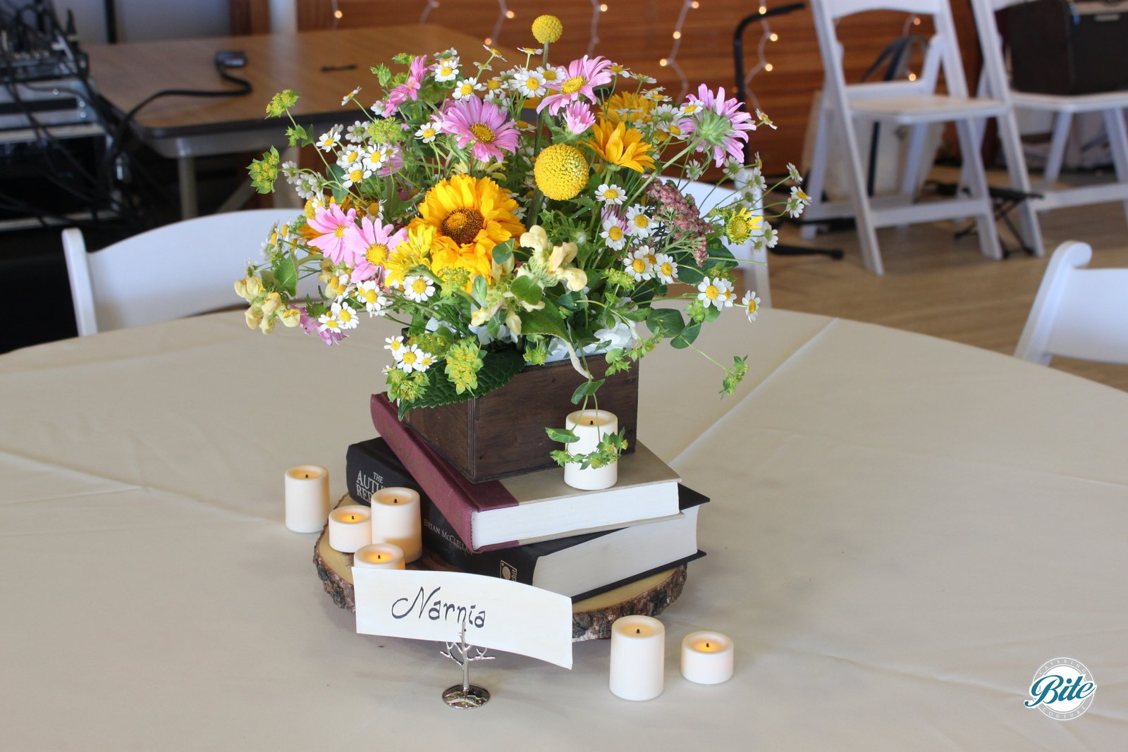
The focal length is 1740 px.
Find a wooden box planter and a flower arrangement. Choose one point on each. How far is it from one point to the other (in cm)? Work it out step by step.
Wooden box planter: pixel (522, 419), depth ≈ 121.4 cm
Flower arrangement: pixel (516, 219), depth ≈ 112.7 cm
Difference across the image ≈ 13.2 cm
Depth difference = 121.4 - 112.7 = 8.7 cm
Total distance = √(difference across the image² + depth difference²) = √(13.2² + 8.7²) = 15.8 cm
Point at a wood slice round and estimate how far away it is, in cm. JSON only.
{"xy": [581, 611], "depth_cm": 120.5}
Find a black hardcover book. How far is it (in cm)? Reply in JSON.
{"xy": [545, 556], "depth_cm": 118.8}
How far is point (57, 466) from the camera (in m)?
1.460
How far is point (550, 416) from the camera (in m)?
1.224
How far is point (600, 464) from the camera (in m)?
1.171
